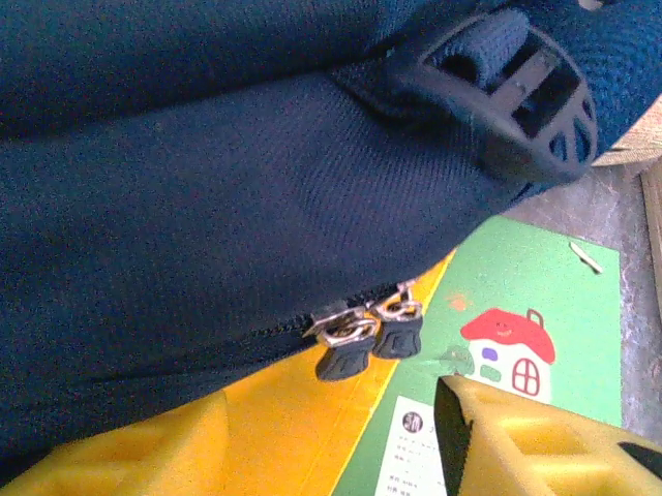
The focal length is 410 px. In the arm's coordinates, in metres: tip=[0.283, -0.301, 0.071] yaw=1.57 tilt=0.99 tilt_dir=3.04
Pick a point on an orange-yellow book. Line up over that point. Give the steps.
Orange-yellow book: pixel (280, 435)
Spot straight below the gripper: (313, 424)
Offset right in the image ≈ -0.011 m
Offset up in the image ≈ -0.003 m
Image right, in the arm's axes = (cos(yaw), sin(yaw)) = (cos(1.57), sin(1.57)) = (0.001, 1.000)
Image up, in the arm's axes = (-sin(yaw), cos(yaw)) = (-1.000, 0.001)
Move = offset right * image right + offset up * image up = -0.011 * (0.001, 1.000) + (-0.003) * (-1.000, 0.001) = (0.003, -0.011) m
Target = tip + move = (0.283, -0.301) + (0.003, -0.011) = (0.286, -0.312) m
Length of the move = sqrt(0.003^2 + (-0.011)^2) = 0.011 m
Lined up before moving (within 0.02 m)? 0.011 < 0.02, so yes
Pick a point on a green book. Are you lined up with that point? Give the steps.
Green book: pixel (538, 290)
Spot straight below the gripper: (313, 424)
Offset right in the image ≈ 0.088 m
Offset up in the image ≈ 0.049 m
Image right, in the arm's axes = (cos(yaw), sin(yaw)) = (cos(1.57), sin(1.57)) = (0.001, 1.000)
Image up, in the arm's axes = (-sin(yaw), cos(yaw)) = (-1.000, 0.001)
Move = offset right * image right + offset up * image up = 0.088 * (0.001, 1.000) + 0.049 * (-1.000, 0.001) = (-0.049, 0.088) m
Target = tip + move = (0.283, -0.301) + (-0.049, 0.088) = (0.234, -0.213) m
Length of the move = sqrt((-0.049)^2 + 0.088^2) = 0.101 m
Lined up (within 0.02 m)? 0.101 >= 0.02, so no
